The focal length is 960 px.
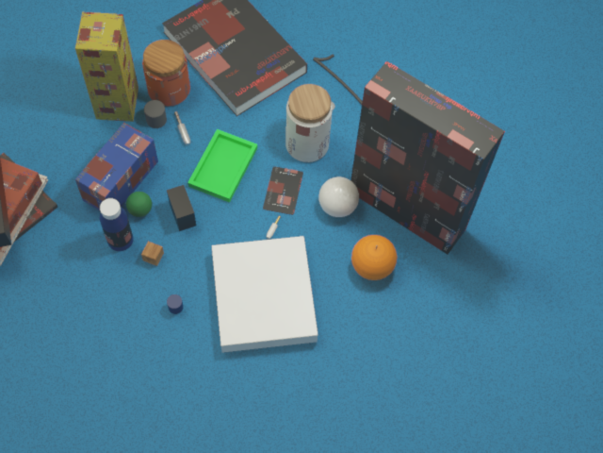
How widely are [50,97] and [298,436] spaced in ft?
2.458

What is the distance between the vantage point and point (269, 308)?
1513 millimetres

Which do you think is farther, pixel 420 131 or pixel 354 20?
pixel 354 20

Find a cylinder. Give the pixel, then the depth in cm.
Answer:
(174, 304), 151.9 cm

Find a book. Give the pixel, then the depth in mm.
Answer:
[236,51], 1739 mm

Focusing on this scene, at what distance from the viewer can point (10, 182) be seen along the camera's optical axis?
1.573 m

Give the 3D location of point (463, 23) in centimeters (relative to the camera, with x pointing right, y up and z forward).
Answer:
(30.4, 38.2, 181.6)

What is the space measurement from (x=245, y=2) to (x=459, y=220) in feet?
2.013

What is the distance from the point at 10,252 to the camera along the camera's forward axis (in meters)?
1.579

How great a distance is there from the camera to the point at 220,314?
150.6cm

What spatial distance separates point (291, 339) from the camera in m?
1.497

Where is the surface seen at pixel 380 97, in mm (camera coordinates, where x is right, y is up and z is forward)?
(111, 182, 1366)

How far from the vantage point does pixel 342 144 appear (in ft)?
5.539

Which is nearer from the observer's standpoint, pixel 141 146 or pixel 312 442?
pixel 312 442

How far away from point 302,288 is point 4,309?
0.476m

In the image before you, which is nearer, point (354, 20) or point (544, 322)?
point (544, 322)

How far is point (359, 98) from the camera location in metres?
1.726

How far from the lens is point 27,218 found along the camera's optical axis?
1595 millimetres

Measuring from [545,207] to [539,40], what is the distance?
0.355 meters
